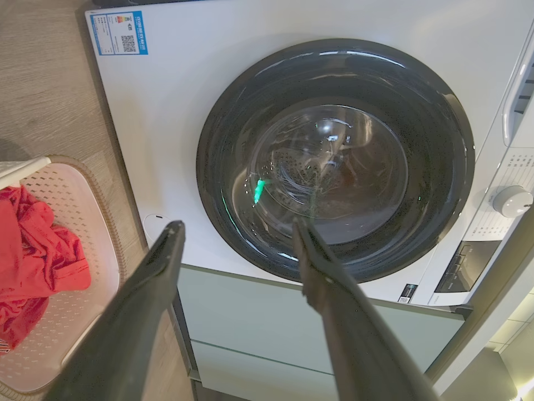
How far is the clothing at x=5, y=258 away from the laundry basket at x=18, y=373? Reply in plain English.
Roughly 16.2 centimetres in a straight line.

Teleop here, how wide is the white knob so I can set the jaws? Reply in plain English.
I'd say 5.2 centimetres.

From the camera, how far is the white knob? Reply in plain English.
The white knob sits about 43.5 centimetres away.

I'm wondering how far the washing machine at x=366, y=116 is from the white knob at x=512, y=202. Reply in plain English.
About 28.2 centimetres apart.

